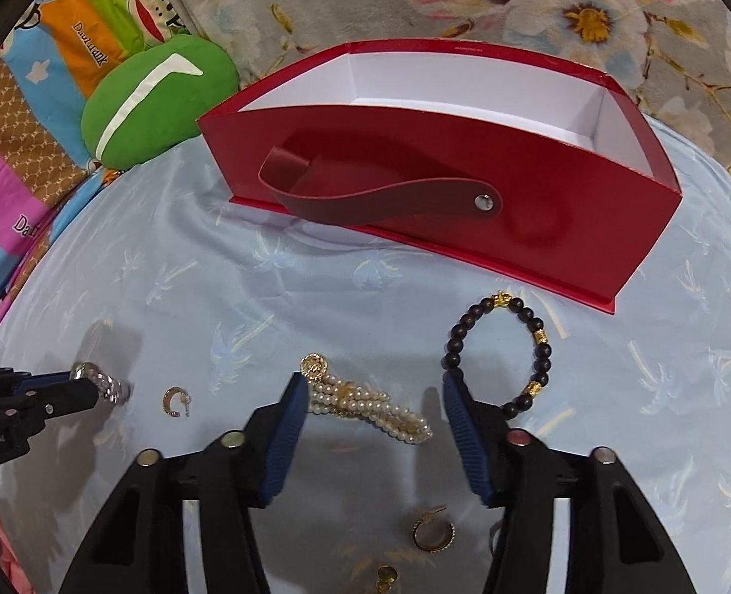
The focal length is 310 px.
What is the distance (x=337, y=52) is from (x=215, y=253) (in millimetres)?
294

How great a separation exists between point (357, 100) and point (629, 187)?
370 millimetres

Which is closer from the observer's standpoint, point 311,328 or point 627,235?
point 627,235

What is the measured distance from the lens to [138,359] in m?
0.166

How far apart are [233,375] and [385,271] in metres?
0.106

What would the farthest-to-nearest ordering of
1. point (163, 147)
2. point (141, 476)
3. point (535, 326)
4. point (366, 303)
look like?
point (163, 147), point (366, 303), point (535, 326), point (141, 476)

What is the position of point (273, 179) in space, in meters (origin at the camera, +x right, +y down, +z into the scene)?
(-0.058, -0.073, 0.176)

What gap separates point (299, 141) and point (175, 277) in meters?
0.141

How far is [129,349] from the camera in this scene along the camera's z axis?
0.172 metres

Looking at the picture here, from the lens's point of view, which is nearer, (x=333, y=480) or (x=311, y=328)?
(x=333, y=480)

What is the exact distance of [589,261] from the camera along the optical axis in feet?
0.438

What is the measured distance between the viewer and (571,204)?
116mm

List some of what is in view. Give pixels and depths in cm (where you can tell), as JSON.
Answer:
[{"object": "gold drop earring", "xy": [385, 585]}, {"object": "pearl bracelet", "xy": [369, 407]}, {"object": "floral blanket", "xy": [524, 9]}, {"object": "red open box", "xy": [597, 228], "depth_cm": 11.6}, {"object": "black bead bracelet", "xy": [544, 346]}]

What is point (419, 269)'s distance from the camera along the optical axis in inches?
7.12

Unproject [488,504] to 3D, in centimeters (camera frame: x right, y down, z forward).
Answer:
(3.1, 5.3, 6.0)

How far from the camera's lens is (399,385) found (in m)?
0.139

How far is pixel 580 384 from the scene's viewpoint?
0.404 feet

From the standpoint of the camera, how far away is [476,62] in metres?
0.253
